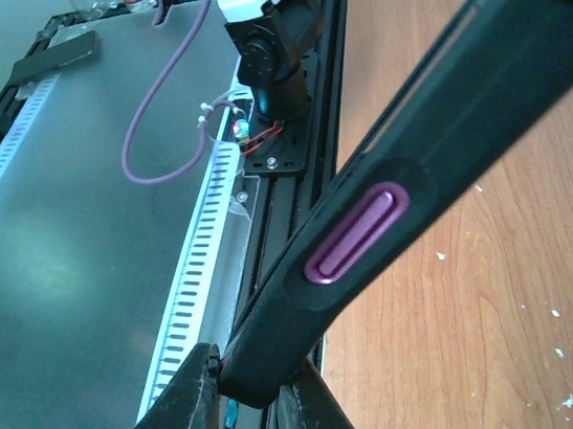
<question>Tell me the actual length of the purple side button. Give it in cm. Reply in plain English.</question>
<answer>close to 2.0cm</answer>
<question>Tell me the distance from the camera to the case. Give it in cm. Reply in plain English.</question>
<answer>I'd estimate 5.3cm.</answer>
